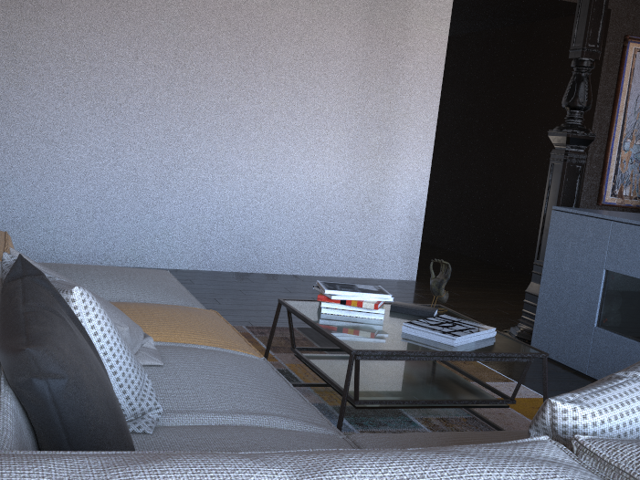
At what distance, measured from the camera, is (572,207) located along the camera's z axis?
15.3 feet

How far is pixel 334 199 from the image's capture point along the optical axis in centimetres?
644

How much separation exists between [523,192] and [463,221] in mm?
1095

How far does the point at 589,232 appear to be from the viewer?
432 centimetres

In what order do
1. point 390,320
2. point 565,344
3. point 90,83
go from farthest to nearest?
point 90,83 → point 565,344 → point 390,320

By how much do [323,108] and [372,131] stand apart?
45cm

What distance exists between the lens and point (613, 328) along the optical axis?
163 inches

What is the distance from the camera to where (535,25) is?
8.06 meters

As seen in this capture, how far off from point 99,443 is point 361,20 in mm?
5383

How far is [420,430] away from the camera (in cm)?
312

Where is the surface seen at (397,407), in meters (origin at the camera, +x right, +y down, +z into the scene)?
(0.26, 0.57, 2.78)

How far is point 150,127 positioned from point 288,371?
110 inches

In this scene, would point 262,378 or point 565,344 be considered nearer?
point 262,378

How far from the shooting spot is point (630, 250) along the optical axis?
4041 millimetres

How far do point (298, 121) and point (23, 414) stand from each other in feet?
16.7

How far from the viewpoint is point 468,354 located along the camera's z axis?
2.77 metres

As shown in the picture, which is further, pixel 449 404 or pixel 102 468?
pixel 449 404

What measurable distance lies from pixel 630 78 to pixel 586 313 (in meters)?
3.63

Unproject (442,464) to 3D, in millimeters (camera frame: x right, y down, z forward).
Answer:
(159, 293, 1063)

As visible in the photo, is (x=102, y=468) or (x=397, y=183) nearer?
(x=102, y=468)

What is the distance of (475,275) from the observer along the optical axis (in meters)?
7.52

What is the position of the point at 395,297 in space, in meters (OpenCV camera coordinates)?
(0.55, 0.42, 5.95)

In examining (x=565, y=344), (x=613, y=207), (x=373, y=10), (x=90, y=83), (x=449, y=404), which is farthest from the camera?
(x=613, y=207)
